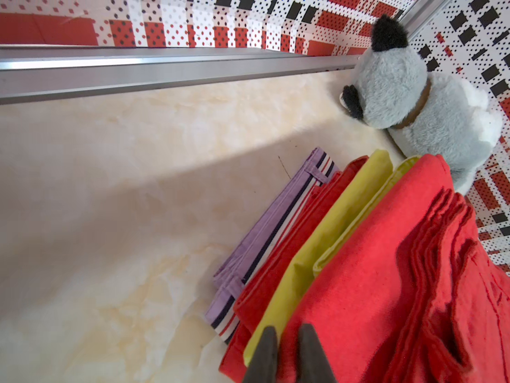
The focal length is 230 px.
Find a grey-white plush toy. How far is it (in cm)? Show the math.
Position in the image: (431, 108)
Edges: (360, 58), (490, 154)
Apparent size = sqrt((490 - 360)^2 + (154 - 58)^2) = 162 px
Real size: about 23.0 cm
Depth = focal length * real size / apparent size = 230 * 23.0 / 162 = 32.7 cm
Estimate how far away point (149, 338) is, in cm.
15.8
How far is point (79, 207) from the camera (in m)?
0.16
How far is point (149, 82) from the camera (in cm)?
23.3
